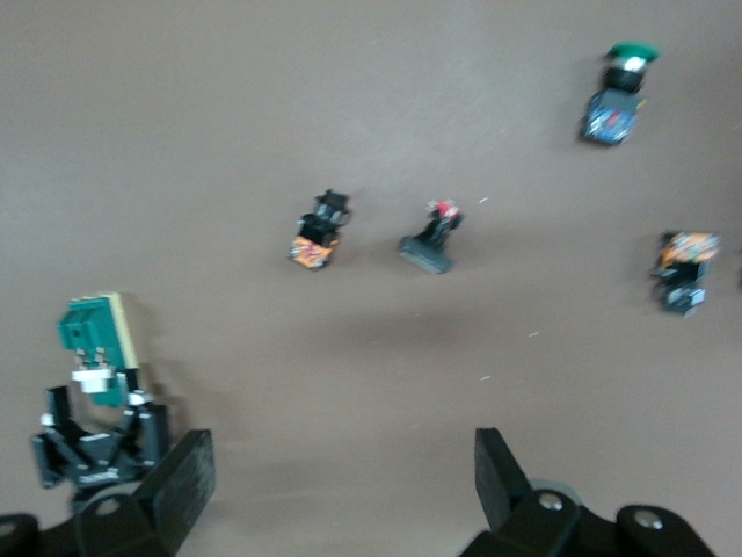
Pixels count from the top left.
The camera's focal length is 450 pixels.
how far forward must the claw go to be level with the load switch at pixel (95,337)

29.3 cm forward.

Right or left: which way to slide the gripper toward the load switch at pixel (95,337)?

Hmm, left.

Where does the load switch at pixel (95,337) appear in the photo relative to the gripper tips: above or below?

The load switch at pixel (95,337) appears above the gripper tips in the photo.

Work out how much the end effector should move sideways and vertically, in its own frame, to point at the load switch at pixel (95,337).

Shift 27.2 cm left and 3.2 cm down.

